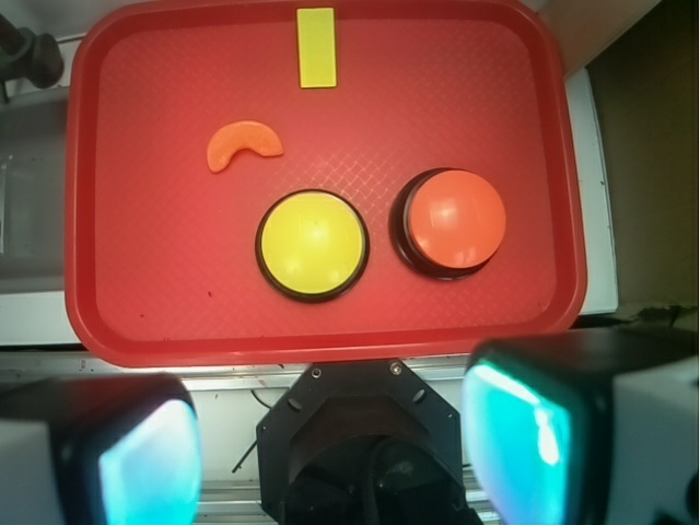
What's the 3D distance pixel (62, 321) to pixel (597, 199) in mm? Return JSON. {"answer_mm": 482}
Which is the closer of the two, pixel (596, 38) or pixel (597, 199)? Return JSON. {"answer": "pixel (596, 38)"}
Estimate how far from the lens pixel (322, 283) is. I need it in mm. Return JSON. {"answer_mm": 263}
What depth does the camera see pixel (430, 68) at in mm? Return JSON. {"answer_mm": 304}
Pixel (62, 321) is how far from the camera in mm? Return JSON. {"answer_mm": 296}
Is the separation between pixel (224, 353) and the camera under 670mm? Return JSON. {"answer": true}
